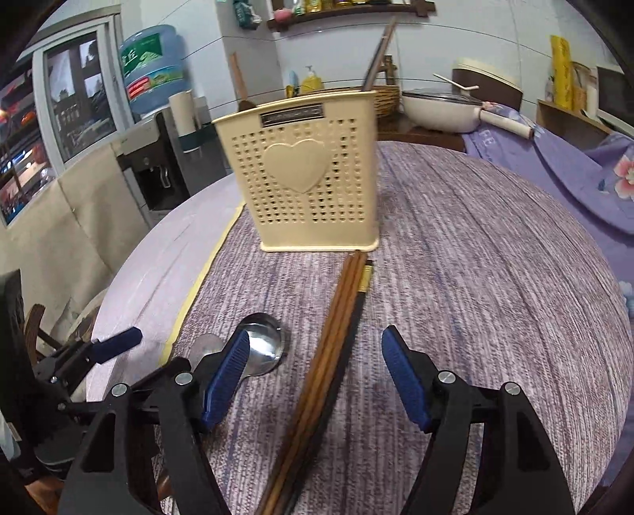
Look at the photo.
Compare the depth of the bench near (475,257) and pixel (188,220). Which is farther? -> Pixel (188,220).
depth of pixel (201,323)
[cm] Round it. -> Around 21 cm.
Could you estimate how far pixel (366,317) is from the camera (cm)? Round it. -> Around 19 cm.
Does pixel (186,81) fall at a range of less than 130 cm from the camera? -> Yes.
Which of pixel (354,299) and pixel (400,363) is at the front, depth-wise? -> Pixel (400,363).
